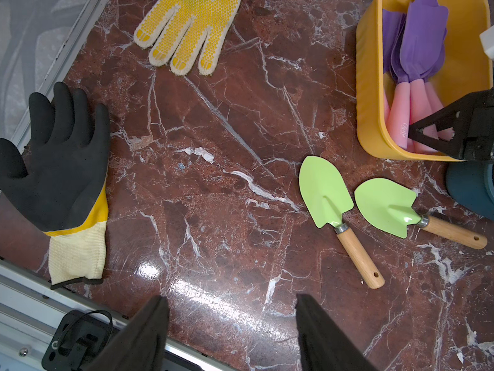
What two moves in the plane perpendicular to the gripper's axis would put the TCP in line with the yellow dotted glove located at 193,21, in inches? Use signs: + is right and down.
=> -2.2, -6.0
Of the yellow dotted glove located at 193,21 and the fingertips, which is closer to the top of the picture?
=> the yellow dotted glove located at 193,21
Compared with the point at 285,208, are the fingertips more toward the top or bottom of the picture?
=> bottom
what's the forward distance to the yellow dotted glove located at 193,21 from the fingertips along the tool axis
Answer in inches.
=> 12.6
